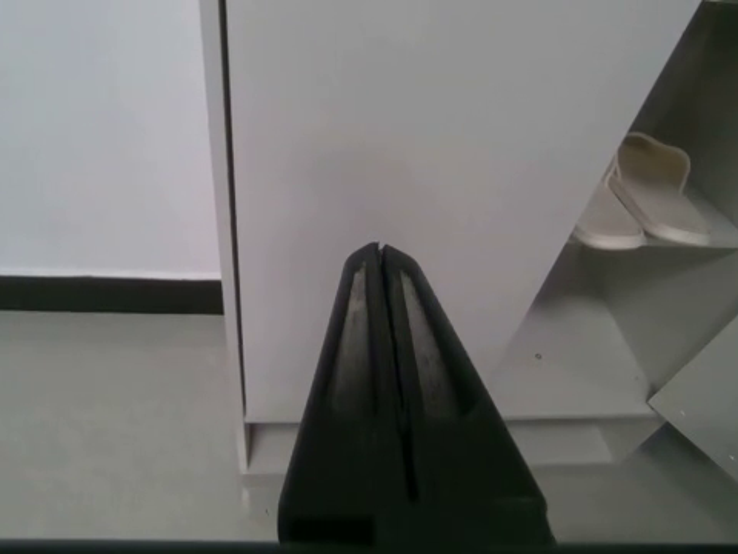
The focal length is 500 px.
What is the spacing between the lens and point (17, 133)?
1.776 ft

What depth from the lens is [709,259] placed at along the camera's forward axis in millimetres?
549

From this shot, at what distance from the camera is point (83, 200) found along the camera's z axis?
61.1cm

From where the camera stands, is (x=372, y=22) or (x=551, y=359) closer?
(x=372, y=22)

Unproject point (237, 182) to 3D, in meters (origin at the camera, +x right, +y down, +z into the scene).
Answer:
(-0.076, -0.055, 0.286)

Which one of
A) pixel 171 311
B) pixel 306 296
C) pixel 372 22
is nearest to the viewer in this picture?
pixel 372 22

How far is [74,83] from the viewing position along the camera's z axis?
51.1 centimetres

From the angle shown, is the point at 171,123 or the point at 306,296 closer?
the point at 306,296

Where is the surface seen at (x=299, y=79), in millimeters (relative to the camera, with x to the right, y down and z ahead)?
(-35, -99, 251)

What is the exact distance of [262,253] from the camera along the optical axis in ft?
1.08

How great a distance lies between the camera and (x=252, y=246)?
0.32 meters

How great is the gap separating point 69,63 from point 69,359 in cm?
39.4

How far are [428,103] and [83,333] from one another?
25.51 inches

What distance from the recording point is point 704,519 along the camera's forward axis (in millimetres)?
673

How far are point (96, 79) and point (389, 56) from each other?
405 mm

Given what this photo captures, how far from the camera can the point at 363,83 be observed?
0.850ft

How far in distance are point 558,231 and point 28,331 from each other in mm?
716

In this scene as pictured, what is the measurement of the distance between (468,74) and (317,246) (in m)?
0.14

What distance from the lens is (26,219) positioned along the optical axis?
0.62 meters

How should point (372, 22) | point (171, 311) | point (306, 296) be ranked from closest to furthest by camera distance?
1. point (372, 22)
2. point (306, 296)
3. point (171, 311)

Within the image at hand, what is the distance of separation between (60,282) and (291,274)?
51.5cm

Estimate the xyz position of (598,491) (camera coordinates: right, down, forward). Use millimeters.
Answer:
(301, 282, 675)

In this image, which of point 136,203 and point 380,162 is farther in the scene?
point 136,203
